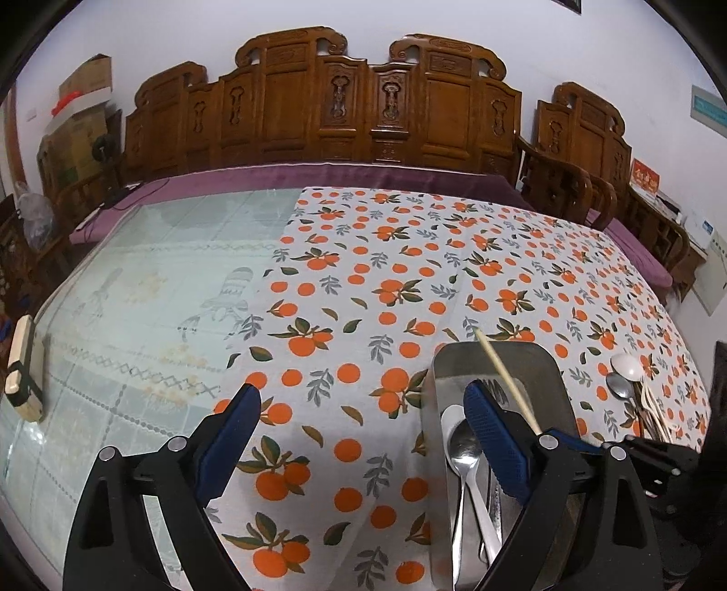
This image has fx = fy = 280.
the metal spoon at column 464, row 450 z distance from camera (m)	0.190
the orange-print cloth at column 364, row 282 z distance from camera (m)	0.351
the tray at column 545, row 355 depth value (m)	0.214
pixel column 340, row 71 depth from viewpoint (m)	0.871
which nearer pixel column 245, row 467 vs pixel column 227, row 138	pixel column 245, row 467
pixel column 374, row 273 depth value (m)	0.363
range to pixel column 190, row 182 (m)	0.973
